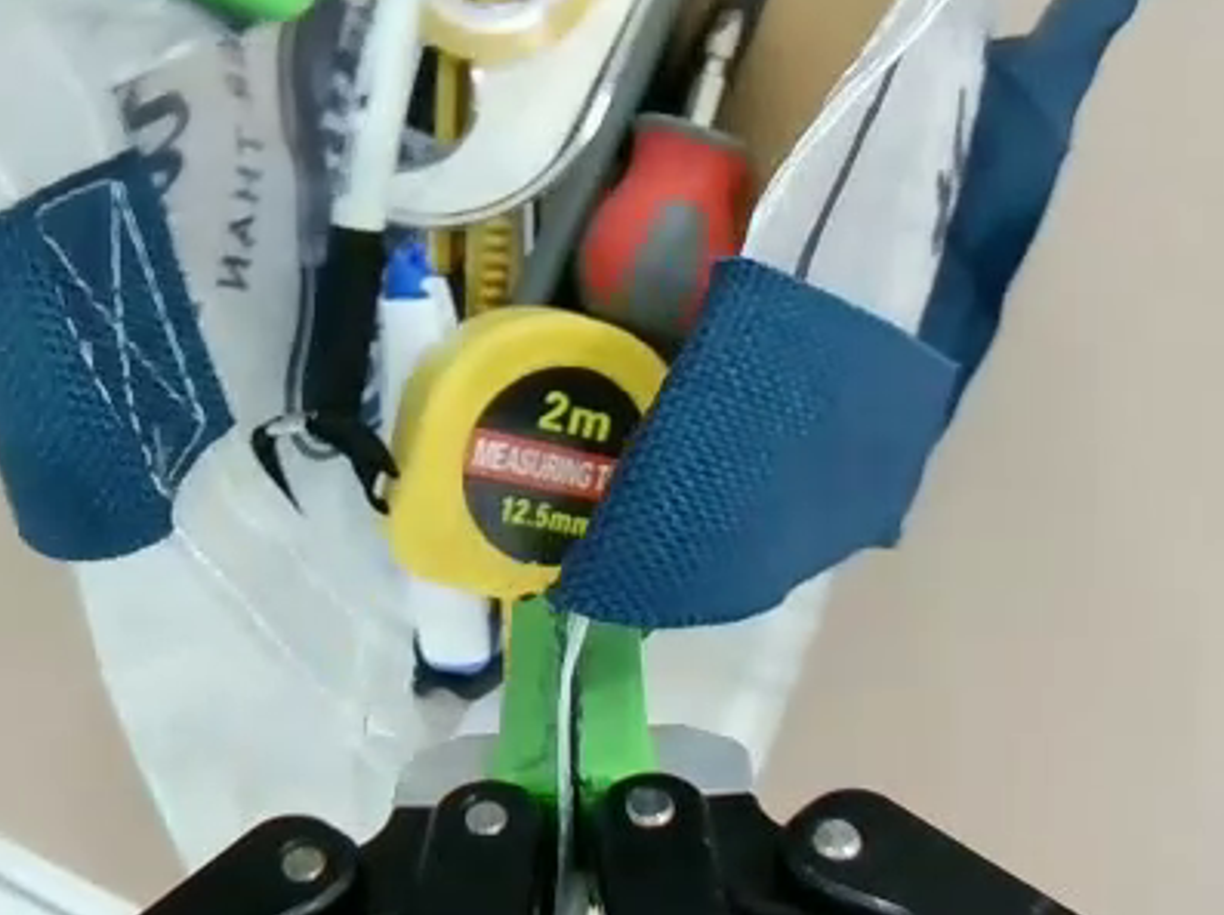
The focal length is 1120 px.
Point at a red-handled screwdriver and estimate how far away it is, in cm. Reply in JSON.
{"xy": [664, 223], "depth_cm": 23.2}
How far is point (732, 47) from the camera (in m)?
0.254
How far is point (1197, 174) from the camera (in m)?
0.320
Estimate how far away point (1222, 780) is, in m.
0.335
